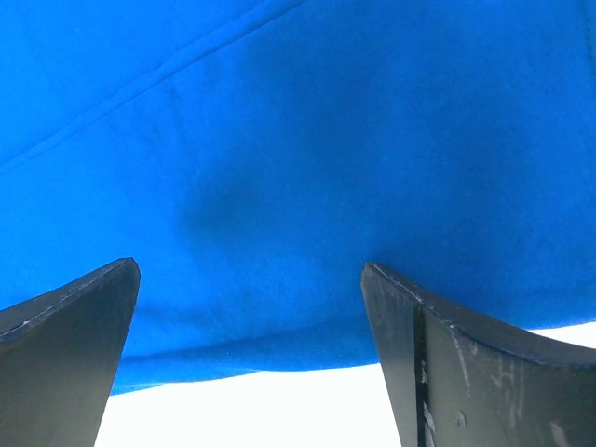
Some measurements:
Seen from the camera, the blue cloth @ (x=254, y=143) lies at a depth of 152 mm.
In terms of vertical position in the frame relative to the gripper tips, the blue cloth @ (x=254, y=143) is further up.
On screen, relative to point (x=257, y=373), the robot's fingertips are higher.
